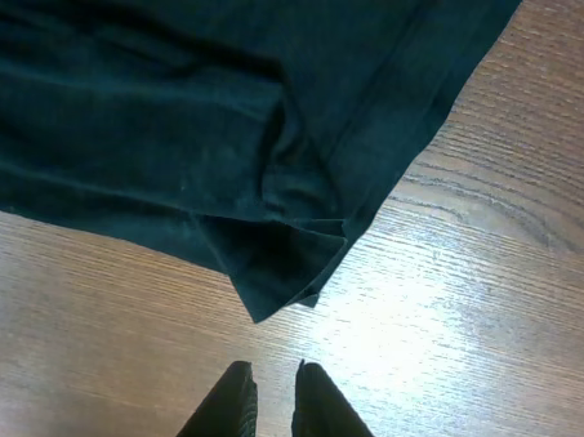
1. Compared with the jaws, is the dark fabric at pixel (205, 129) on the left or the right?
left
2. Please estimate how far the dark fabric at pixel (205, 129) lies ahead of the gripper tips along its pointing axis. Use centimetres. Just the number.
11.2
3. In the picture from the camera on the wrist, what's the up/down difference between the dark fabric at pixel (205, 129) and the gripper's direction line, in centimetres? Just the number. Use signs: + is up.
+3.6
